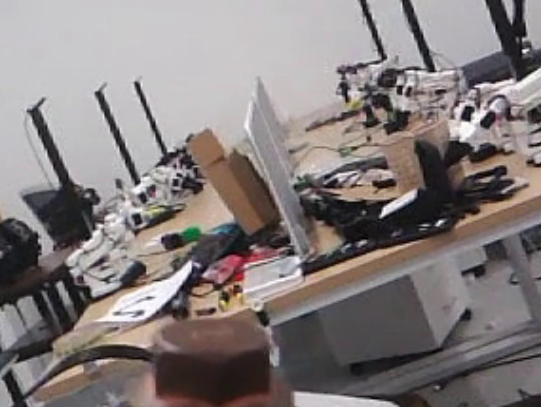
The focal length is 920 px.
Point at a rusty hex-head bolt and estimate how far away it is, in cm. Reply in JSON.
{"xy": [213, 362], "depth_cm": 10.2}
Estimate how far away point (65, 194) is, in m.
2.882
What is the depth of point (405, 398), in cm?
228.5
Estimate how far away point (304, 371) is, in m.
3.407
